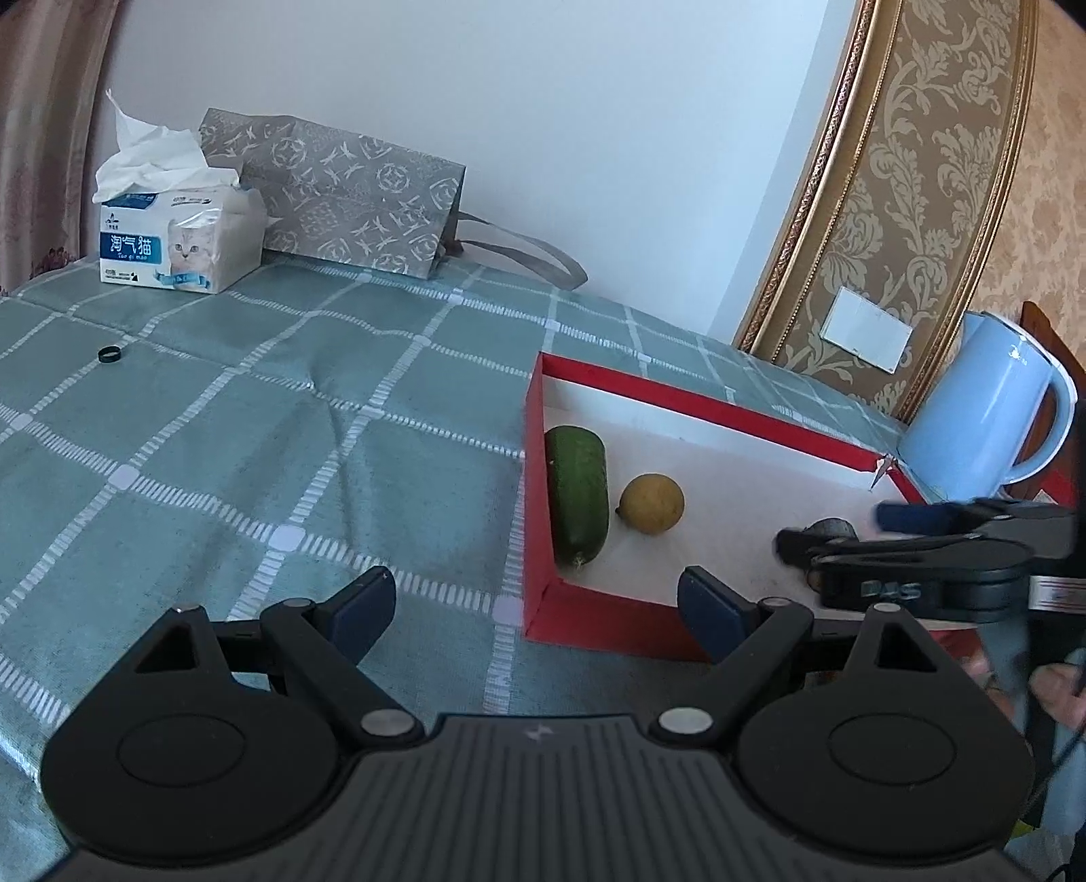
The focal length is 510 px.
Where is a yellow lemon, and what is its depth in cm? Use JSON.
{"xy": [652, 504], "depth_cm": 23.6}
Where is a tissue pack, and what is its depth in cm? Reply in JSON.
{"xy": [180, 238], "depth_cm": 29.1}
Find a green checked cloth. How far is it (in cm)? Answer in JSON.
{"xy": [272, 421], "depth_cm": 23.1}
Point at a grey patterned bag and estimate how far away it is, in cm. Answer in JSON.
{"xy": [340, 197], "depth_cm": 41.3}
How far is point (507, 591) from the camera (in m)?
0.20
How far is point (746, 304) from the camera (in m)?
0.68
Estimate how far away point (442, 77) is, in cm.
59.2
